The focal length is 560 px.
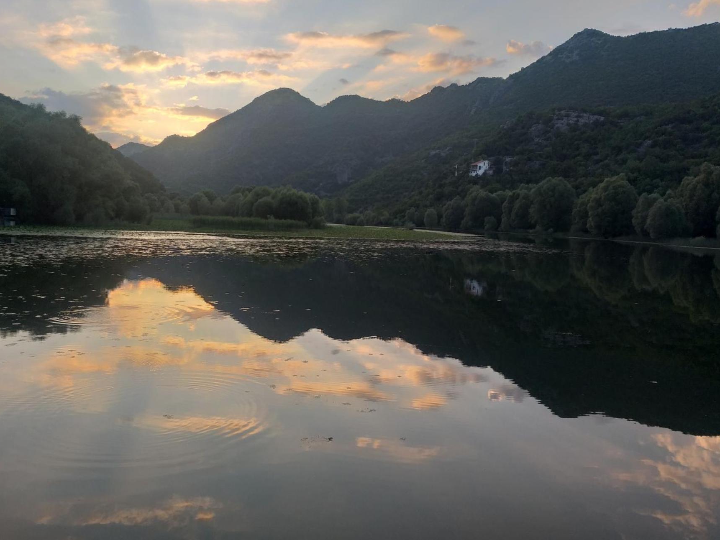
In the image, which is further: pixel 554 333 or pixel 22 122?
pixel 22 122

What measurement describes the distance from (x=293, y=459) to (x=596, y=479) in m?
3.23

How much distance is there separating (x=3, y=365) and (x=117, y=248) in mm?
25153

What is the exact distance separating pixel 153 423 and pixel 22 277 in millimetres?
14149

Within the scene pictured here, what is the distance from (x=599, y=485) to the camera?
19.0 ft

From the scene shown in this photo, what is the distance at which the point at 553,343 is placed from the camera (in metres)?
12.6

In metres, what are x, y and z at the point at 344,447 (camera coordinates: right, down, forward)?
(-0.17, 2.01, 6.31)

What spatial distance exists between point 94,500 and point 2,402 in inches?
125

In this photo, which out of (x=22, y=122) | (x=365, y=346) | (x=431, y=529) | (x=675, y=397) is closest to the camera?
(x=431, y=529)

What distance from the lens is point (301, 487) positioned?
5339 millimetres

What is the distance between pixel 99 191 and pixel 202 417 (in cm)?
6132

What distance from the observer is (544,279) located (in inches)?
1010

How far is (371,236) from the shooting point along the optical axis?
6686 centimetres

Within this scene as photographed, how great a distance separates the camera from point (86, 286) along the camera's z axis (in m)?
17.1

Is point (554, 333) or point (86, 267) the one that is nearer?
point (554, 333)

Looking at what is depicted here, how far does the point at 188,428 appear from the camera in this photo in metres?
6.55

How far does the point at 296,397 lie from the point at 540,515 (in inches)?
154

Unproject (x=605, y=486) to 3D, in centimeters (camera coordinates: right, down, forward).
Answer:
(255, 225, 578)

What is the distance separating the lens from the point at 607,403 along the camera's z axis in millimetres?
8643

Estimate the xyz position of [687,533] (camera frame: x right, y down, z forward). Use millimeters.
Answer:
(2937, 2367, 4985)

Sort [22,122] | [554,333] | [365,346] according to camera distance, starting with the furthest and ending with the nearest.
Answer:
[22,122] > [554,333] > [365,346]

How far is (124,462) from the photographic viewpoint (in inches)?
223

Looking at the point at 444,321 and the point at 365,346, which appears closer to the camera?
the point at 365,346
